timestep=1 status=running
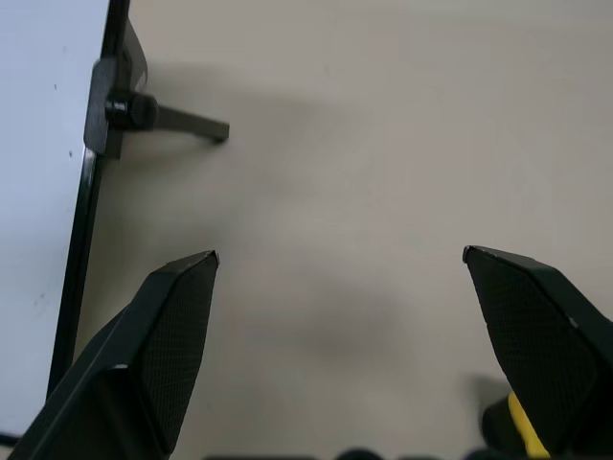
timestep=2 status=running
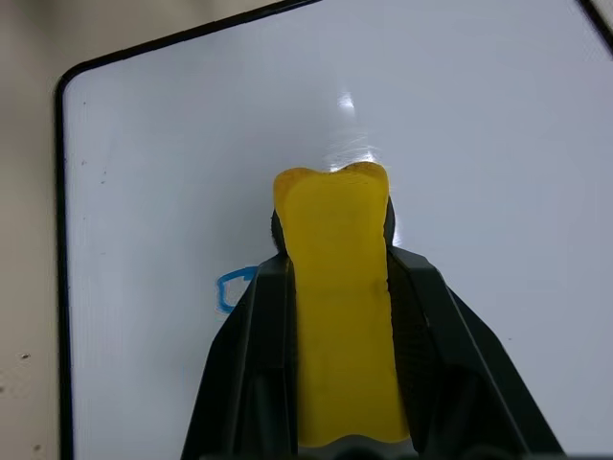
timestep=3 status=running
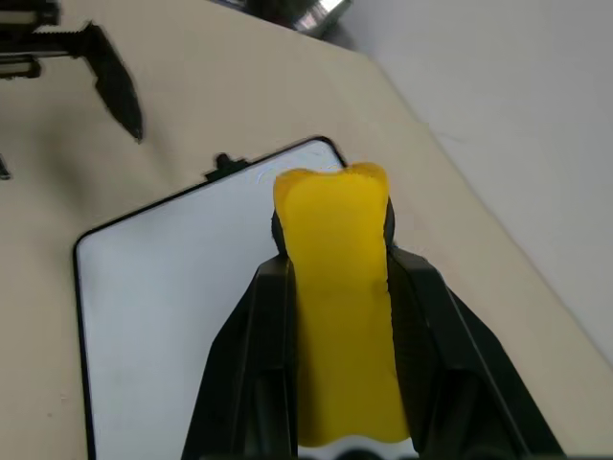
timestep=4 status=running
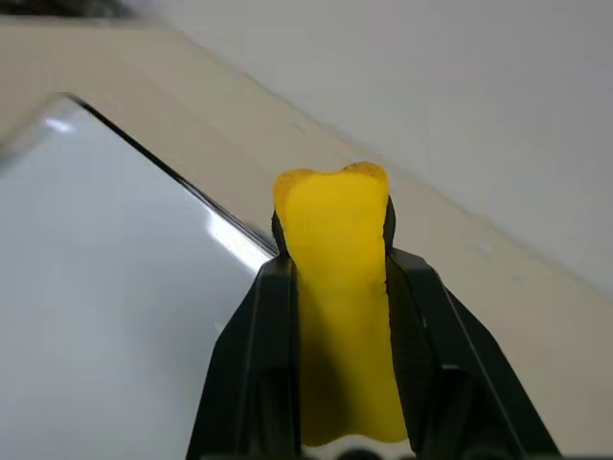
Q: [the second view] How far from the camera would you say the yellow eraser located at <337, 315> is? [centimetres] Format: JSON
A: {"estimate_cm": 8.4}
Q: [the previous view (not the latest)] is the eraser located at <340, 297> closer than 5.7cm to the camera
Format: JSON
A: {"estimate": false}
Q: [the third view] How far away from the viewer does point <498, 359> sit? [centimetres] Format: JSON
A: {"estimate_cm": 6.2}
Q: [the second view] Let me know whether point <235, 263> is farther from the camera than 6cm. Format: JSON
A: {"estimate": true}
